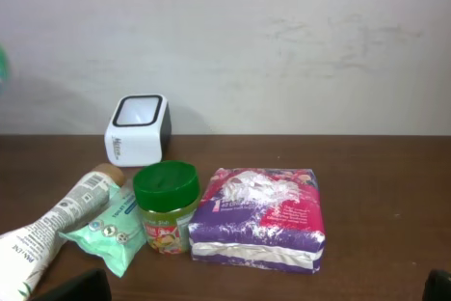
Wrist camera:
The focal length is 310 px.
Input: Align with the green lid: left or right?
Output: left
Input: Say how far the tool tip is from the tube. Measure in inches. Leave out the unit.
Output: 11.8
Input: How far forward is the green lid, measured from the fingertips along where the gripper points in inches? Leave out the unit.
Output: 8.0
